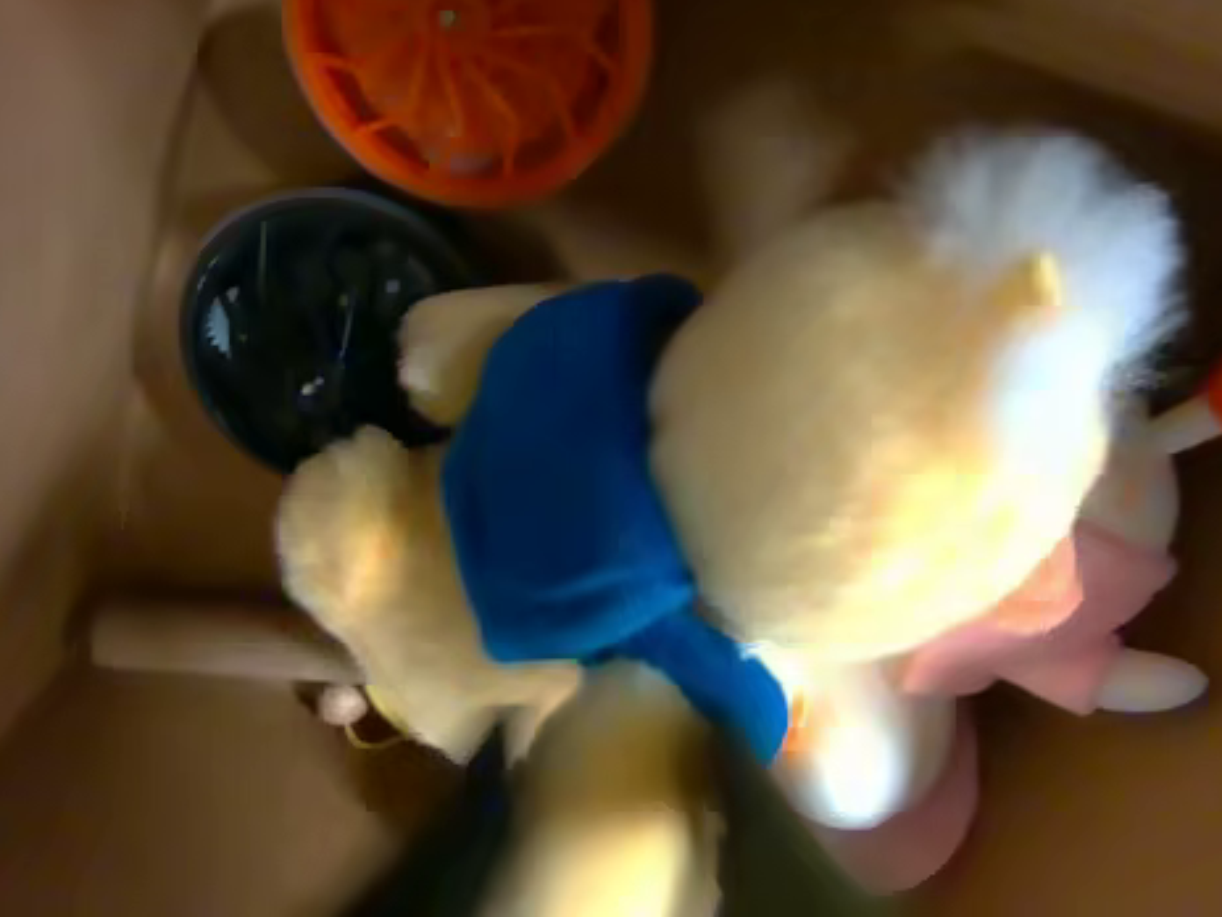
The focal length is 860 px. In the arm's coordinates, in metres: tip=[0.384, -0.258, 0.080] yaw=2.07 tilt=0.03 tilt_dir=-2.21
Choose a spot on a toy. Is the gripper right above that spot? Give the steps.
Toy: pixel (833, 494)
Spot straight below the gripper: (614, 747)
Error right in the picture ≈ 0.021 m
Error up in the picture ≈ 0.033 m
Picture right, in the arm's axes = (cos(yaw), sin(yaw)) = (cos(2.07), sin(2.07)) = (-0.479, 0.878)
Picture up, in the arm's axes = (-sin(yaw), cos(yaw)) = (-0.878, -0.479)
Move = error right × picture right + error up × picture up = 0.021 × (-0.479, 0.878) + 0.033 × (-0.878, -0.479) = (-0.039, 0.003) m
Goal = tip + move = (0.384, -0.258) + (-0.039, 0.003) = (0.345, -0.255) m
Distance to move = √((-0.039)² + 0.003²) = 0.039 m
Lined up (within 0.02 m)? 0.039 ≥ 0.02, so no
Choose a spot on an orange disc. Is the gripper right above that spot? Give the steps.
Orange disc: pixel (470, 64)
Spot straight below the gripper: (614, 747)
Error right in the picture ≈ -0.023 m
Error up in the picture ≈ 0.069 m
Picture right, in the arm's axes = (cos(yaw), sin(yaw)) = (cos(2.07), sin(2.07)) = (-0.479, 0.878)
Picture up, in the arm's axes = (-sin(yaw), cos(yaw)) = (-0.878, -0.479)
Move = error right × picture right + error up × picture up = -0.023 × (-0.479, 0.878) + 0.069 × (-0.878, -0.479) = (-0.050, -0.053) m
Goal = tip + move = (0.384, -0.258) + (-0.050, -0.053) = (0.334, -0.311) m
Distance to move = √((-0.050)² + (-0.053)²) = 0.073 m
Lined up (within 0.02 m)? 0.073 ≥ 0.02, so no
